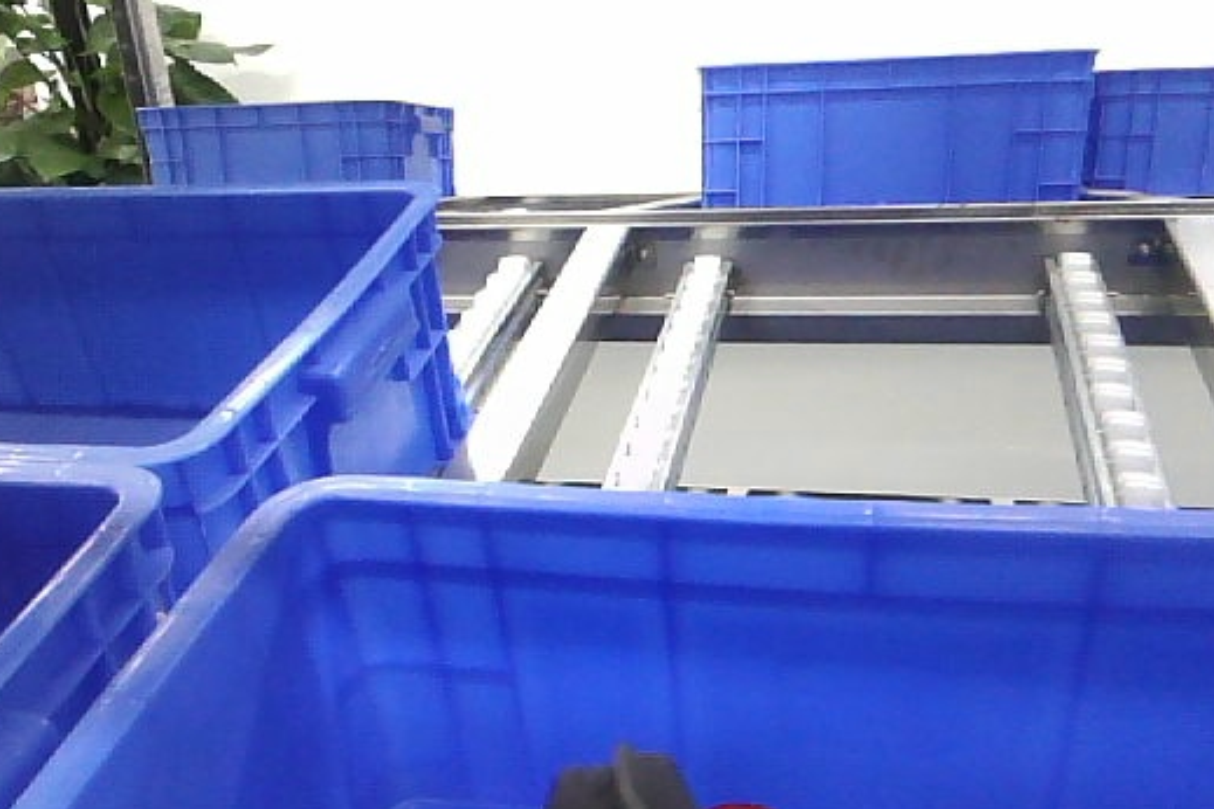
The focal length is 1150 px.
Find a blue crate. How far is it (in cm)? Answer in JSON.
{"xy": [302, 141], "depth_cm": 183.1}
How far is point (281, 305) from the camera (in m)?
0.758
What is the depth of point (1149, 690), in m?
0.390
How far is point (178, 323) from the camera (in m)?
0.783
